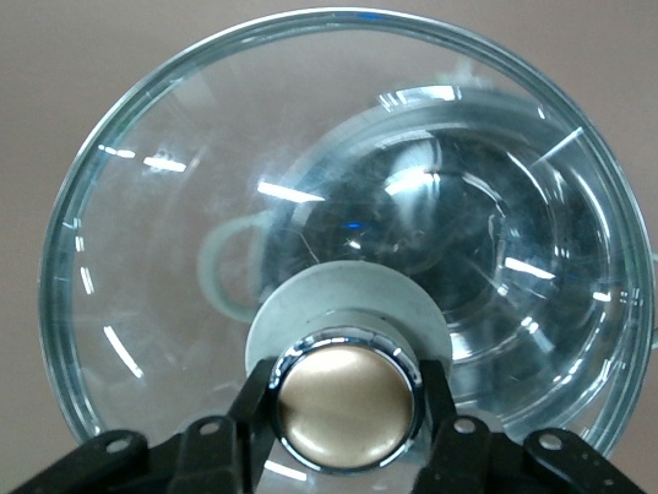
| the brass-coloured knob grasp width | 4 cm |
| distance the brass-coloured knob located at (x=346, y=396) to the lid located at (x=310, y=137) | 11 cm |
| the brass-coloured knob camera range | 13 cm |
| the lid camera distance | 20 cm |
